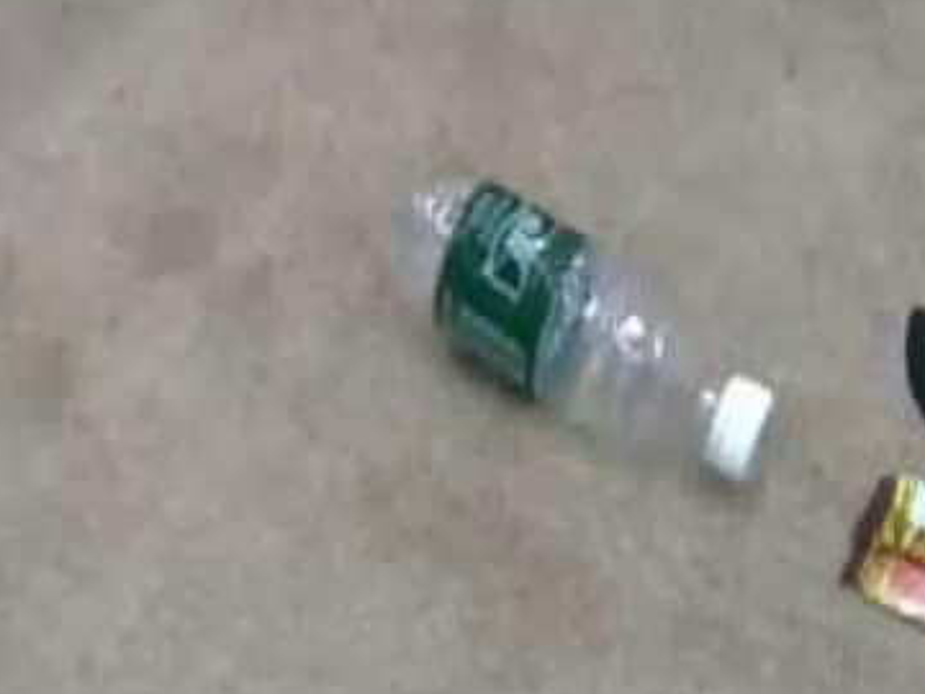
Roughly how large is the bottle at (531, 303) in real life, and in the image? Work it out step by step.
True span: about 18.0 cm
Edge pixels: (401, 216), (760, 456)
Span in the image = sqrt((760 - 401)^2 + (456 - 216)^2) = 432 px
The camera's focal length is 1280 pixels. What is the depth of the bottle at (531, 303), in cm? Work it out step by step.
Depth = focal length * true span / span in the image = 1280 * 18.0 / 432 = 53.3 cm
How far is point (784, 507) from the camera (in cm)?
54.2
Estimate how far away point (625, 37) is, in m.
0.806
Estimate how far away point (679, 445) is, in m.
0.548
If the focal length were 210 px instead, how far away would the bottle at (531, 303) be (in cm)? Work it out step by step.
Depth = focal length * true span / span in the image = 210 * 18.0 / 432 = 8.8 cm
